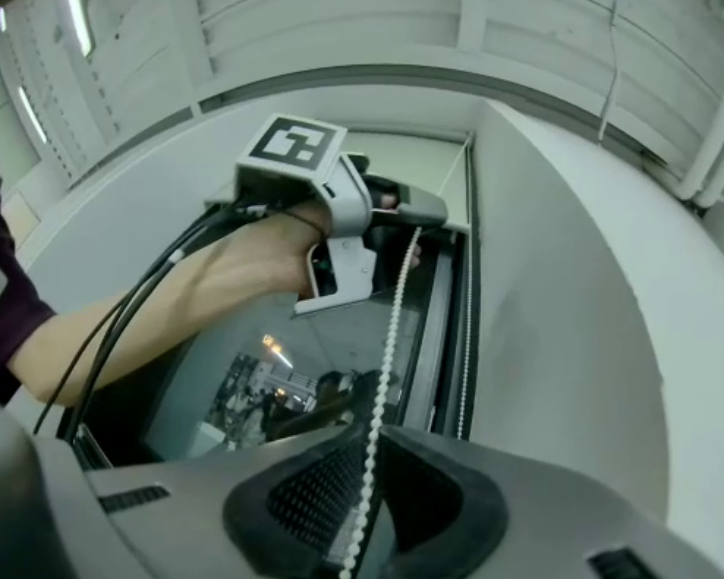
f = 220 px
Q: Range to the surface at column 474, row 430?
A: 244 mm.
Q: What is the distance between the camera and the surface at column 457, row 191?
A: 577 mm.
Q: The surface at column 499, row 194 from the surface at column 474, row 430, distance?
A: 427 mm.
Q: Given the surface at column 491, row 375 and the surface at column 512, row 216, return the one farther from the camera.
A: The surface at column 512, row 216.
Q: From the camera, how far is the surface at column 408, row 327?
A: 377 mm.
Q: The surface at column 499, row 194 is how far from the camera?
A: 390 mm.
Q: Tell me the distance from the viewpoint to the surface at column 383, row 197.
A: 184 mm.
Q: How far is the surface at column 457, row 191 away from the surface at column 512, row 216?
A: 318 mm.
